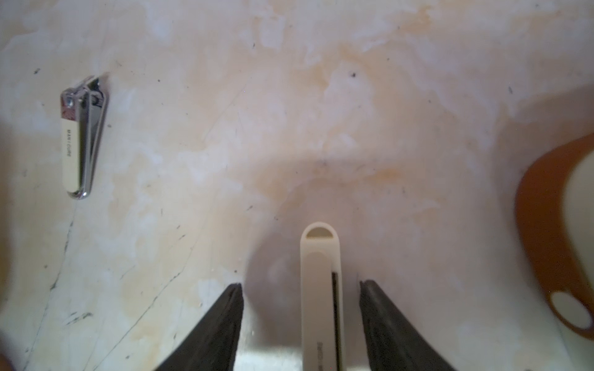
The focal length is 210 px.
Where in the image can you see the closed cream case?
(562, 241)

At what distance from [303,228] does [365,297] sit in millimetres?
39

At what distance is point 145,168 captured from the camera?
0.383 feet

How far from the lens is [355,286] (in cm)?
10.0

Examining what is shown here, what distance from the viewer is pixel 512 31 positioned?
0.10 m

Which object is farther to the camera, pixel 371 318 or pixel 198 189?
pixel 198 189

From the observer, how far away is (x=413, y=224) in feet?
0.33

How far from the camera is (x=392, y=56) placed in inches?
4.20

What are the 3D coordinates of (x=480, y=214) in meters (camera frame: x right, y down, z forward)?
(0.085, 0.014, 0.097)

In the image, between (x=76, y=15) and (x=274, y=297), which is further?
(x=76, y=15)

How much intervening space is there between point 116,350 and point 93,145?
0.344 feet

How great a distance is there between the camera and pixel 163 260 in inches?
4.39

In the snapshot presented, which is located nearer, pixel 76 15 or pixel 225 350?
pixel 225 350

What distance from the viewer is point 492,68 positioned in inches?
3.98

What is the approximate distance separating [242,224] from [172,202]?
0.04m

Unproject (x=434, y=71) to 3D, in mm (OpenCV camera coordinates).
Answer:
(69, -52, 104)

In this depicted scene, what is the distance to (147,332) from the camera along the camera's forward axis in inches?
4.31

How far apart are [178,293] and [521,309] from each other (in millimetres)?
162
